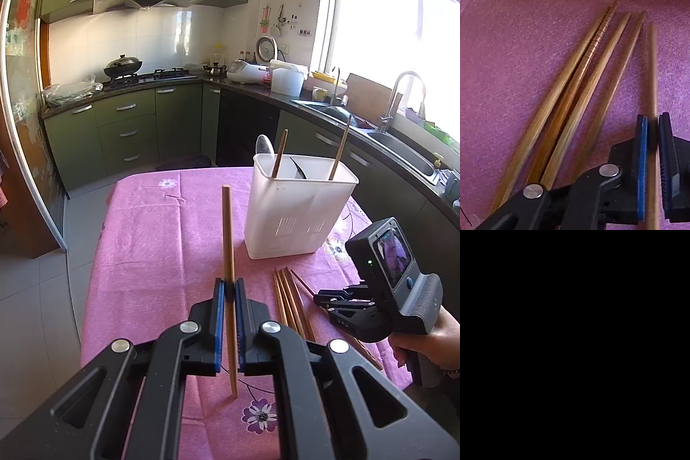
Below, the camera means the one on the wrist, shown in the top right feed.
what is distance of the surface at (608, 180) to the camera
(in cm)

8.0

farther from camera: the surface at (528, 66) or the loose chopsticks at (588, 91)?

surface at (528, 66)

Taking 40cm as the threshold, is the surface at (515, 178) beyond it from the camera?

nope

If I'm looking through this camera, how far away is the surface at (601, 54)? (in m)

0.143

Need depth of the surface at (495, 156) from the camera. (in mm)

159

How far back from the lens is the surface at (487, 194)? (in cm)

15.7

